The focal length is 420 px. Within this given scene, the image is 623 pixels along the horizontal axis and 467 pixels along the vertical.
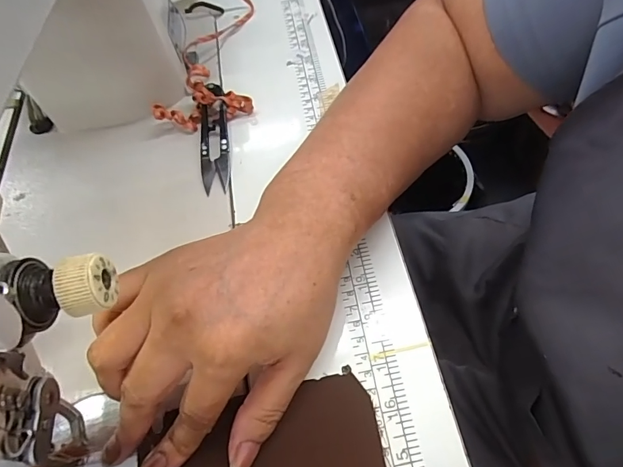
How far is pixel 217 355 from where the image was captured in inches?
7.32

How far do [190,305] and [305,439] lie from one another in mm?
94

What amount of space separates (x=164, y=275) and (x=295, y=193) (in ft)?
0.261

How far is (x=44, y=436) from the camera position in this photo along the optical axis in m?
0.167

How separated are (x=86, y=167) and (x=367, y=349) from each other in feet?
0.852

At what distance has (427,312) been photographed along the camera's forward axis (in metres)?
0.459

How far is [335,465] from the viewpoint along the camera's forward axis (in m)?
0.212

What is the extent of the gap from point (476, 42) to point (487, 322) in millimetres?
285

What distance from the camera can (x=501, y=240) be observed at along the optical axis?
0.444 meters

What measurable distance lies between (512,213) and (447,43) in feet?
0.867

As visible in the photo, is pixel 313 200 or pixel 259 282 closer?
pixel 259 282

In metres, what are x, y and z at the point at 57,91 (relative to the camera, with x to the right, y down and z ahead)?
(-0.190, -0.107, 0.326)

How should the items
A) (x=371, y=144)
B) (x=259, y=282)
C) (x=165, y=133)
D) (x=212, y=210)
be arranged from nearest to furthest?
(x=259, y=282)
(x=371, y=144)
(x=212, y=210)
(x=165, y=133)

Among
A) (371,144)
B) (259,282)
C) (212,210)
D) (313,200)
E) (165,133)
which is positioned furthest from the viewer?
(165,133)

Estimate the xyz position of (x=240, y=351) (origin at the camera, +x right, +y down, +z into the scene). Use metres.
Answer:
(-0.031, 0.052, 0.188)

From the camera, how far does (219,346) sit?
18.6 cm

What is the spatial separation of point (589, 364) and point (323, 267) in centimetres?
15.3

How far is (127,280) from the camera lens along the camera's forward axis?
218mm

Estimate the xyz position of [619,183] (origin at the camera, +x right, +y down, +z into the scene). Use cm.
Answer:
(15.2, -2.5, 19.7)

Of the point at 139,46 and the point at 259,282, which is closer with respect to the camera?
the point at 259,282

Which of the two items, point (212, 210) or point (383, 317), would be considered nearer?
point (383, 317)

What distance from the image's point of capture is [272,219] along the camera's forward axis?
0.227 metres

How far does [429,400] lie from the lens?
0.222 meters
